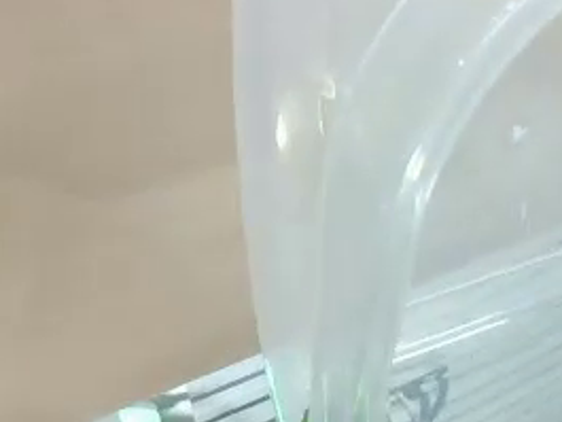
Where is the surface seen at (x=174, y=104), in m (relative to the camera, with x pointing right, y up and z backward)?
(-0.037, 0.037, -0.266)

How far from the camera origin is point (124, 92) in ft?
0.834

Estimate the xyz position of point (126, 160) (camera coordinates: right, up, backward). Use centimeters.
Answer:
(-5.5, 1.8, -26.7)

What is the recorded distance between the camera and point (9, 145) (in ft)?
0.799

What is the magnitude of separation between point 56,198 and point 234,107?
0.071m

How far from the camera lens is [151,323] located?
0.308m

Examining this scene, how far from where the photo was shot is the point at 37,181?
254 millimetres

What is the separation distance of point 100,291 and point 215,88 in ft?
0.293

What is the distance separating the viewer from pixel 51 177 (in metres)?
0.256

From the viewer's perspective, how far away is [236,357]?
34.1 centimetres

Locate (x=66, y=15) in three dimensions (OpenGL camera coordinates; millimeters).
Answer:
(-68, 62, -232)

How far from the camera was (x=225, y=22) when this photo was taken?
260 mm

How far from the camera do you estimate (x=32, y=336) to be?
0.929ft

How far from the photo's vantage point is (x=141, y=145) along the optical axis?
10.50 inches
